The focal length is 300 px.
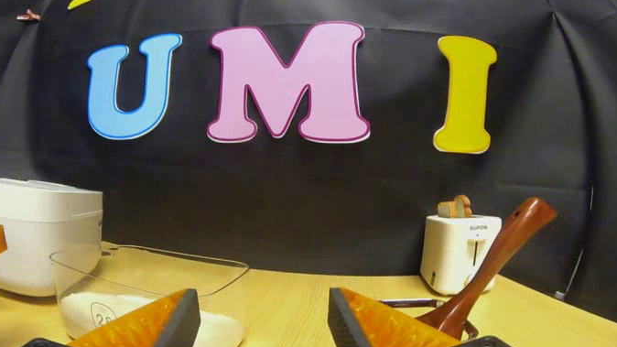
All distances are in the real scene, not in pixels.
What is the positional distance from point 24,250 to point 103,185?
0.458 metres

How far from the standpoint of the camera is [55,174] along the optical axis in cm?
65.1

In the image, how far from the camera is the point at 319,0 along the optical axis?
59.0 centimetres

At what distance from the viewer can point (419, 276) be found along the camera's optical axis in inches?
24.67

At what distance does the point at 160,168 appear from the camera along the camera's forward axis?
64.4cm

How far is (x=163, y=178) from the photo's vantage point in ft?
2.122

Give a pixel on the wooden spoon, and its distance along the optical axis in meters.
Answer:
(490, 264), 0.169 meters

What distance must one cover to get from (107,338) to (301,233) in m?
0.583

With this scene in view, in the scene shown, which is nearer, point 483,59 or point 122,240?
point 483,59

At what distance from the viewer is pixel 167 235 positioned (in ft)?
2.182

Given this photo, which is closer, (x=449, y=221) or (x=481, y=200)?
(x=449, y=221)

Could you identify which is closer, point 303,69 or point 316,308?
point 316,308

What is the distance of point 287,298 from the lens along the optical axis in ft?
1.596

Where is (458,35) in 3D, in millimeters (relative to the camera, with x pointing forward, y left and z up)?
(548, -367, 355)

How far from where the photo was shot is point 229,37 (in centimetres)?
60.5

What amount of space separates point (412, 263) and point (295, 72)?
560mm

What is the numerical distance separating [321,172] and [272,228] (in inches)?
7.22

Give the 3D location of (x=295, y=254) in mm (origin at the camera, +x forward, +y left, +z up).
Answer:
(658, 26, -216)
